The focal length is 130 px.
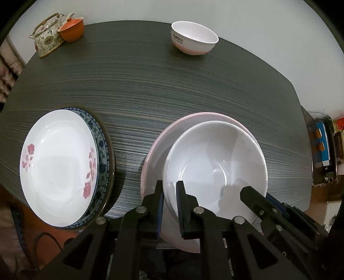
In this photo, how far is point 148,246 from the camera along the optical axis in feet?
0.530

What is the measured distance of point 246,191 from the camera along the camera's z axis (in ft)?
0.399

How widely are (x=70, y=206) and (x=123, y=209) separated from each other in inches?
3.29

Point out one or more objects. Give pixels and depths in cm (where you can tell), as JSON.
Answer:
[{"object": "blue-patterned plate", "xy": [103, 150], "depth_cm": 15.3}, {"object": "wider pink-rimmed bowl", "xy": [159, 142], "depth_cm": 12.1}, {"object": "large white bowl", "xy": [215, 164], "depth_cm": 15.5}, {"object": "floral teapot", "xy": [47, 36]}, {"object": "orange cup", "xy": [72, 29]}, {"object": "dark table", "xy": [150, 86], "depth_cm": 21.8}]

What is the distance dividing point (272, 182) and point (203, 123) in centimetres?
24.4

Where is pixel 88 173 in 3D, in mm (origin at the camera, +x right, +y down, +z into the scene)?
(-108, 33, 151)

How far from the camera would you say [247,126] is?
0.235 m

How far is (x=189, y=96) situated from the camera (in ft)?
0.740

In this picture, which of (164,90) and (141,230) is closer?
(141,230)

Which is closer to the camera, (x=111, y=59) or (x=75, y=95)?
(x=75, y=95)

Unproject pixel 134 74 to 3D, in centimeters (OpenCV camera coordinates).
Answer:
(-6.8, -14.2, 21.9)

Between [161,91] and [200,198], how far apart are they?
0.182 meters

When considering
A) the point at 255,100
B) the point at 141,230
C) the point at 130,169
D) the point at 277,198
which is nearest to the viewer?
the point at 141,230

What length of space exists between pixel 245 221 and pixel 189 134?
0.278ft

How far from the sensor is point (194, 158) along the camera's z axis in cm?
15.0

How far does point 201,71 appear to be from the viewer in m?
0.247

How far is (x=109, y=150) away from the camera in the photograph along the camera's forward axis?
16.1cm

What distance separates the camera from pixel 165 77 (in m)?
0.227
